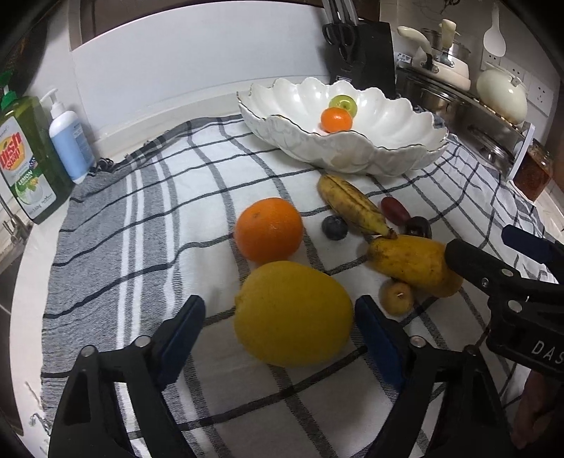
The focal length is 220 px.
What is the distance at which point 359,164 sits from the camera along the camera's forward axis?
0.179m

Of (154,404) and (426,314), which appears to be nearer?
(154,404)

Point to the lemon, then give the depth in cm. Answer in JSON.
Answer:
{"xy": [293, 314], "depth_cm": 8.6}

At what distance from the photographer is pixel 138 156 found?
0.251 m

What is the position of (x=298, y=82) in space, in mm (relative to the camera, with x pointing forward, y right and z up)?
(381, 41, 341)

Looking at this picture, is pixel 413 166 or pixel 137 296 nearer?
pixel 137 296

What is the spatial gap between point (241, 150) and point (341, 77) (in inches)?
11.70

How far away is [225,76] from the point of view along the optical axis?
32.0 cm

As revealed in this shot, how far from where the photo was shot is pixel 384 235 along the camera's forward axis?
0.130 meters

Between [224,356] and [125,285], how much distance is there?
10.1cm

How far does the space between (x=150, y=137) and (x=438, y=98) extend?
0.635 m

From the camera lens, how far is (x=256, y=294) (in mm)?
91

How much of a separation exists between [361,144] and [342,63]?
13.43 inches

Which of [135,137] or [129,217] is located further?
[135,137]

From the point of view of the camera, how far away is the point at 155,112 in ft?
0.978

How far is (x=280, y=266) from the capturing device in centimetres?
10.2

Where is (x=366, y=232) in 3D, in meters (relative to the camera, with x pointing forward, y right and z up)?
(0.144, 0.061, 0.005)

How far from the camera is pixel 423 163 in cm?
18.6
